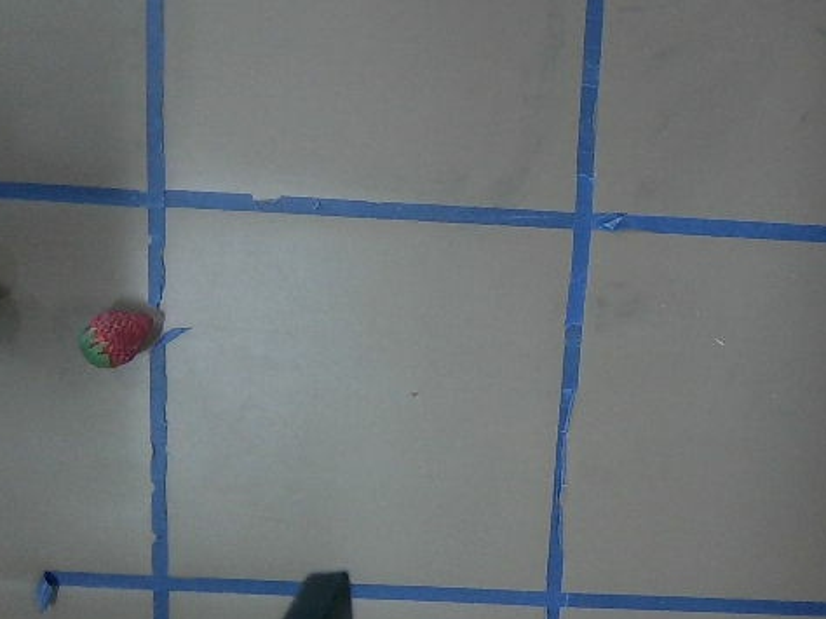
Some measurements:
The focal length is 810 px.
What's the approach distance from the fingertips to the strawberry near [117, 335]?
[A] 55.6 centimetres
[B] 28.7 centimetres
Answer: B
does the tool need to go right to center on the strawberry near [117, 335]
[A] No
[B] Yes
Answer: A
